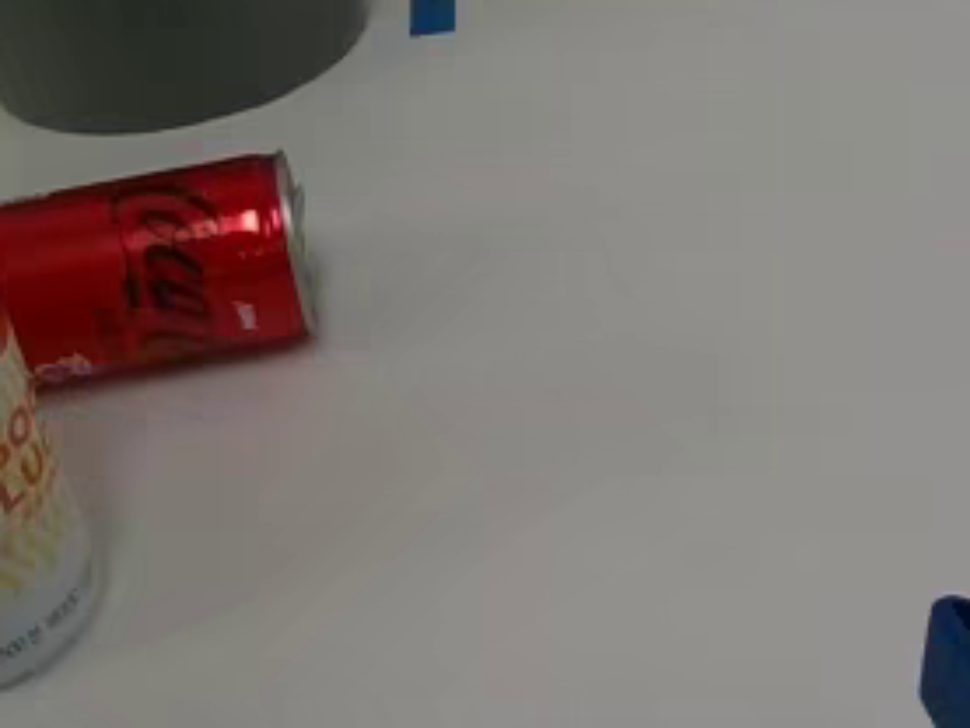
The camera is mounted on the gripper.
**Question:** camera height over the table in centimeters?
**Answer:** 22.8

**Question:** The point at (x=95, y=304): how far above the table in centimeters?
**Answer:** 3.3

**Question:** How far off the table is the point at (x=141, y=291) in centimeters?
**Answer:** 3.4

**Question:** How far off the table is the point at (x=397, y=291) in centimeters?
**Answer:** 0.0

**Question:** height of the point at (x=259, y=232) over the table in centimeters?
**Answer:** 4.3

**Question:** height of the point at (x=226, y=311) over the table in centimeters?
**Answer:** 2.4

